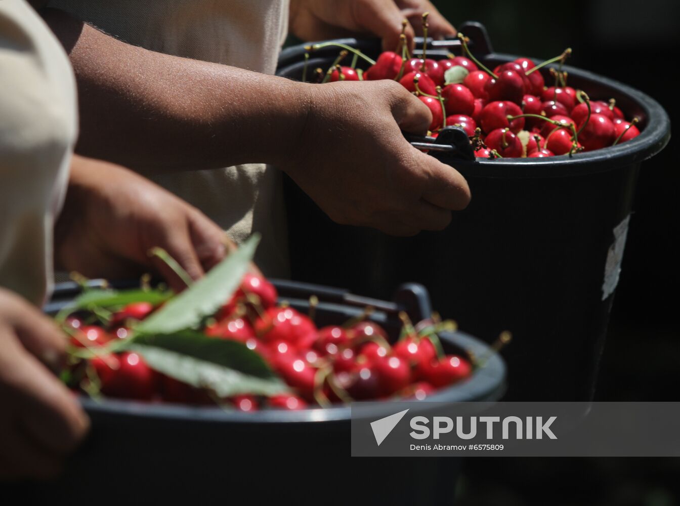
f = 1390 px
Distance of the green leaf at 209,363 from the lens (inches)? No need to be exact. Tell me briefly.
It's about 28in away.
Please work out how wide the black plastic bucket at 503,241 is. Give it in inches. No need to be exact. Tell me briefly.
Something like 11in.
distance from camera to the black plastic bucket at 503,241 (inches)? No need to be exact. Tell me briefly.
Depth: 43in.
